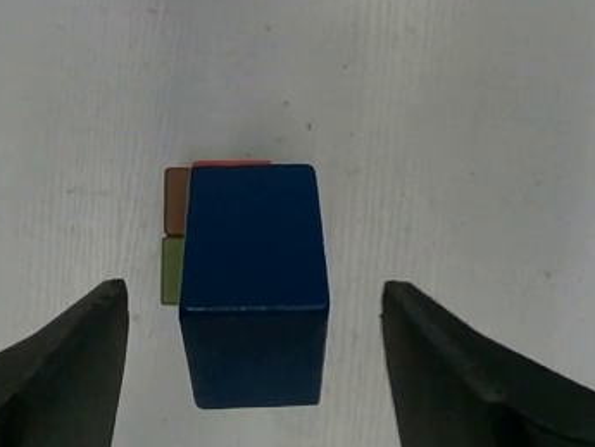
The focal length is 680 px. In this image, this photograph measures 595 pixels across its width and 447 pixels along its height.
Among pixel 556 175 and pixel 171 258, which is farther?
pixel 556 175

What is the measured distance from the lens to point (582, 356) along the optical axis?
33.4 cm

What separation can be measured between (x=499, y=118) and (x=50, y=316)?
0.770ft

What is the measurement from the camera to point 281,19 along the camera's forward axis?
0.321 m

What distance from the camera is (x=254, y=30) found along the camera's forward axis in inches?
12.61

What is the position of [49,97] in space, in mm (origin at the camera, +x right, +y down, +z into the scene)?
(-118, -60, 316)

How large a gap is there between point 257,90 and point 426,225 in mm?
103

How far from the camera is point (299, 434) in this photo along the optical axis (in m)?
0.330

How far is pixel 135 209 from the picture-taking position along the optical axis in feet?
1.053

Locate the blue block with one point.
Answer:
(254, 282)

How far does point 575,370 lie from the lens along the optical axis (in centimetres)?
33.4

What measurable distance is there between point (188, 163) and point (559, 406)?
26.0cm

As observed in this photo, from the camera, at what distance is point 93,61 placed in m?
0.317

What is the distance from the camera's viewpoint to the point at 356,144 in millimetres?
325

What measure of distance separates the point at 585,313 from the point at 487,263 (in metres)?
0.054

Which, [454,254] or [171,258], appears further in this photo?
[454,254]

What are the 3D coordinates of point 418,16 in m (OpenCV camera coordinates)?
(0.058, -0.099, 0.324)
